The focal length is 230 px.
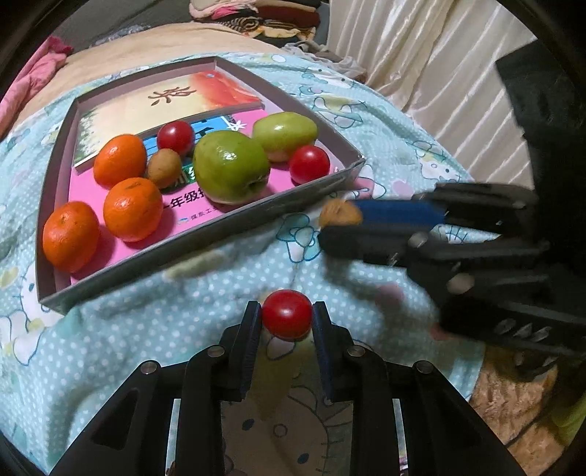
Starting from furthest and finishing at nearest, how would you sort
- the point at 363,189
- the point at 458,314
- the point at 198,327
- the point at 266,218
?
the point at 363,189 → the point at 266,218 → the point at 198,327 → the point at 458,314

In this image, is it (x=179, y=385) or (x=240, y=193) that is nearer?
(x=179, y=385)

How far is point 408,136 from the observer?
0.919 ft

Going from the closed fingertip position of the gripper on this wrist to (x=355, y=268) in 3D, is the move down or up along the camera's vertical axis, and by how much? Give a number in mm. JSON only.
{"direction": "up", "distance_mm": 22}

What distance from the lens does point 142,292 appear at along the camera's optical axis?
0.095 meters

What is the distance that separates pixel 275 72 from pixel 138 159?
312 mm

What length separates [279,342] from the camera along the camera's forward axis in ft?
0.381

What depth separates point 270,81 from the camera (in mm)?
261

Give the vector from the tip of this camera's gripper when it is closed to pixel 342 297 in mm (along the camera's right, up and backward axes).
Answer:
(36, 5, -11)

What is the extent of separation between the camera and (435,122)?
3.234 ft

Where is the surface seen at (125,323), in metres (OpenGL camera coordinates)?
(-0.083, -0.037, -0.089)

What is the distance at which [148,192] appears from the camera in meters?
0.102

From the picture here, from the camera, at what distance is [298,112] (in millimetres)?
183

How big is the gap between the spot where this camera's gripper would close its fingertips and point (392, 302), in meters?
0.073

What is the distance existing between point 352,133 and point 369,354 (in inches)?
9.71

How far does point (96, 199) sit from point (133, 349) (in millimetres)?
112

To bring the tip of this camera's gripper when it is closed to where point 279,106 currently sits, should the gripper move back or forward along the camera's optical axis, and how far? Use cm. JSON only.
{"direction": "forward", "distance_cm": 6.7}

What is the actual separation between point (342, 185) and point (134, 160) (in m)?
0.145

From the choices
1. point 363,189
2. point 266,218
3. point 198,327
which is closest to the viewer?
point 198,327

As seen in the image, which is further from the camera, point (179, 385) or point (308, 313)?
point (308, 313)

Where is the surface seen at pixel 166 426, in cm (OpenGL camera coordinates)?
(-4.1, -5.9, -5.1)

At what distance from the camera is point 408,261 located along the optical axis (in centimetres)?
7.8

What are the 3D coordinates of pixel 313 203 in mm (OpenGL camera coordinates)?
(17, 32, -150)

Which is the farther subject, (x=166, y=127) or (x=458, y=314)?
(x=166, y=127)

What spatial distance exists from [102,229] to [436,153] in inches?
16.57

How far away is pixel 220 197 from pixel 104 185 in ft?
0.275

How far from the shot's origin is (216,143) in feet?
0.375
